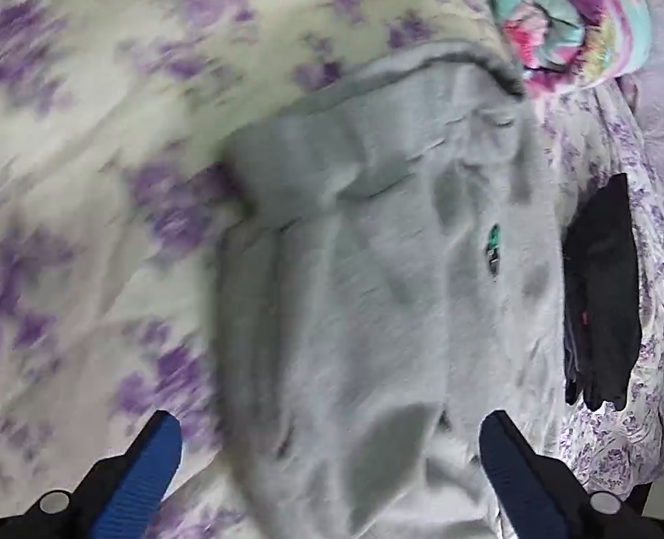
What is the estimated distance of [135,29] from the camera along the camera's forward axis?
0.134 meters

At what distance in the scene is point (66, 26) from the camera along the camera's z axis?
11.4cm

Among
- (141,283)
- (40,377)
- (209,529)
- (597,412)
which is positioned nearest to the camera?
(40,377)

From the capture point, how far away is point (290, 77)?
0.190m

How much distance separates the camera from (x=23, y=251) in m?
0.115

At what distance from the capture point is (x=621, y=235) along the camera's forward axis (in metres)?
0.465

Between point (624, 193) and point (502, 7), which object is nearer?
point (502, 7)

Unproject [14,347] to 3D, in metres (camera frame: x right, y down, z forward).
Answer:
(-0.107, 0.023, 0.111)

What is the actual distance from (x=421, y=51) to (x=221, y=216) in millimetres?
147

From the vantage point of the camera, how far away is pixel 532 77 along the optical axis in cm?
35.4

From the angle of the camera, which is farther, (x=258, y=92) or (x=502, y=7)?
(x=502, y=7)

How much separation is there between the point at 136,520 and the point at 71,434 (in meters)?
0.070

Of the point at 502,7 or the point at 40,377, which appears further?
the point at 502,7

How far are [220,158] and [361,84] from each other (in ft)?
0.260

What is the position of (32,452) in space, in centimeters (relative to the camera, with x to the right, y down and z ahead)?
(-10.8, 6.3, 11.3)

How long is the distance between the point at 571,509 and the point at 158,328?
0.474ft

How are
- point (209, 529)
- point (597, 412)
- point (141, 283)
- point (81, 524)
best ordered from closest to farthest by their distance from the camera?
point (81, 524) → point (141, 283) → point (209, 529) → point (597, 412)

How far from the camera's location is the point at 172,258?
15.4cm

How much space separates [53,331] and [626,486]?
3.636 feet

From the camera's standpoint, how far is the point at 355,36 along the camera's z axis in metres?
0.216

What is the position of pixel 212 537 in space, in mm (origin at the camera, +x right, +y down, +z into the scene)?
(-61, 135, 177)

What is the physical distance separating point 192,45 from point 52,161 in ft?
0.249

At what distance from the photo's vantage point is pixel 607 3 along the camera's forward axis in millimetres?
291
